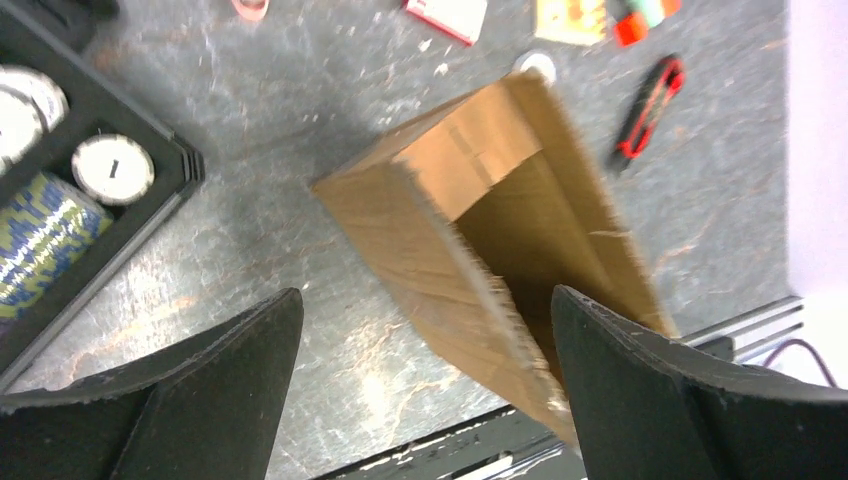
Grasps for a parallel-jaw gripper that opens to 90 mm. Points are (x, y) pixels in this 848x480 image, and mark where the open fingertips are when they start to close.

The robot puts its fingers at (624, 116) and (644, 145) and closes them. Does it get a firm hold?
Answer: Yes

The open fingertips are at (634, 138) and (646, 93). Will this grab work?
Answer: No

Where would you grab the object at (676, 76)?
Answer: [[625, 100], [663, 116]]

